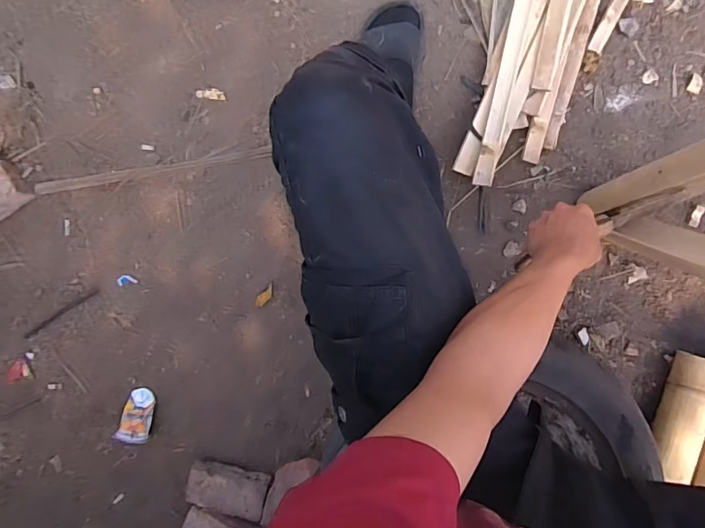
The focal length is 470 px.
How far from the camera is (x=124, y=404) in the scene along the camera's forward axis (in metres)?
1.019

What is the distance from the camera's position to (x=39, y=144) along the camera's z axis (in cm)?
99.3

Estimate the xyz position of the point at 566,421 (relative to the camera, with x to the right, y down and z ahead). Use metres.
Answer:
(0.333, 0.245, 0.702)

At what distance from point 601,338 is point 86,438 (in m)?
1.093

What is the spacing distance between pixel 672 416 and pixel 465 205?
52.6 cm

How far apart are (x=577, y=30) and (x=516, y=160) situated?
241 millimetres

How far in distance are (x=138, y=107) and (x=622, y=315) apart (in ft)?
3.324

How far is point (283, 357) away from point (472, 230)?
1.480ft

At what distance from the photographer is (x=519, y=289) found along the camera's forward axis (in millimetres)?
448

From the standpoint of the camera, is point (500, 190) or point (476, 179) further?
point (500, 190)

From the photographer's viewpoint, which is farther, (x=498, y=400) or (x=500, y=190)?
(x=500, y=190)

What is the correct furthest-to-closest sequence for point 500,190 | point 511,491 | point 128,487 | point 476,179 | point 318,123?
point 128,487 → point 500,190 → point 476,179 → point 511,491 → point 318,123

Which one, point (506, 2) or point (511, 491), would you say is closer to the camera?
point (511, 491)

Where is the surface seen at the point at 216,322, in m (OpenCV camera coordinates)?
(-0.268, 0.117, 0.956)

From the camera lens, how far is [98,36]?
0.956m

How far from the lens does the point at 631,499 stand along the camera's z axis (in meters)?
0.472

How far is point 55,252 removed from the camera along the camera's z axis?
3.279 feet

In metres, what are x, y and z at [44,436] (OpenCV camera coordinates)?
(-0.669, 0.377, 1.074)

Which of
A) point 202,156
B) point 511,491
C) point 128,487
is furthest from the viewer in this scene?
point 128,487

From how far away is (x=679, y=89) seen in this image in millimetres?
783

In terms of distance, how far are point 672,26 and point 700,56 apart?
0.073 m

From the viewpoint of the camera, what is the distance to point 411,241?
378 mm

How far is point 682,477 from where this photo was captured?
2.507 feet
